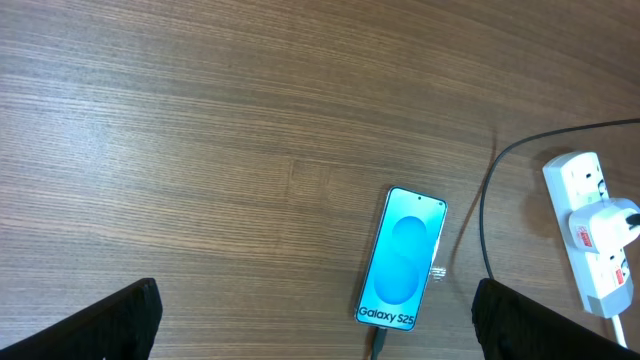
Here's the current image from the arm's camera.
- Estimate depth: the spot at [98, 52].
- It's 27.6 centimeters away.
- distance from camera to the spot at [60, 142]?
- 27.2 centimeters.
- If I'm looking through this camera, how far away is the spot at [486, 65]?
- Somewhere near 36.7 centimeters.
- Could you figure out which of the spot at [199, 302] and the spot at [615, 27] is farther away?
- The spot at [615, 27], I'd say.
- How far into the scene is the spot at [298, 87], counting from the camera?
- That's 31.7 centimeters.
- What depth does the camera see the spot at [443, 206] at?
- I'd estimate 34.8 centimeters.
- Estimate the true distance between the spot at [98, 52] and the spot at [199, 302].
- ~23.9 centimeters
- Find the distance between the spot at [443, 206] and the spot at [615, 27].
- That's roughly 33.6 centimeters.
